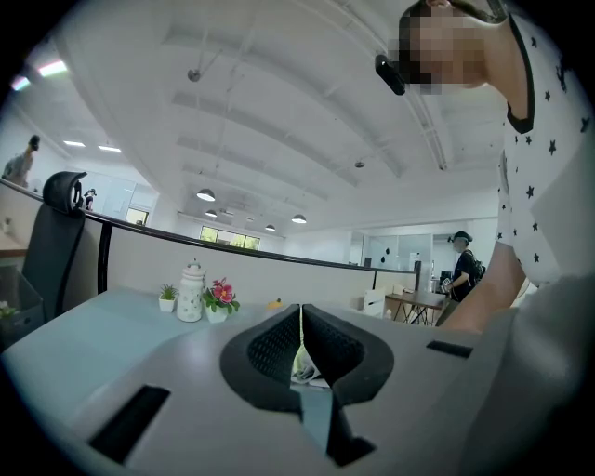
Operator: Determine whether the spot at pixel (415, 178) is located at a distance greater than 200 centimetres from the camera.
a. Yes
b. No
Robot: a.
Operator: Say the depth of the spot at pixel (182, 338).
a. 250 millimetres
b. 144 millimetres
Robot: a.
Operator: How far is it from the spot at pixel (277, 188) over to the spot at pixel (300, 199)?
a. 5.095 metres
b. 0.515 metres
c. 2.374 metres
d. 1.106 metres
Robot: d.
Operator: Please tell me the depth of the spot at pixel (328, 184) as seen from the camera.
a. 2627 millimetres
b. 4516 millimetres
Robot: b.
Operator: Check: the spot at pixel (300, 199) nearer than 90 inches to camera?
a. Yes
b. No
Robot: b.
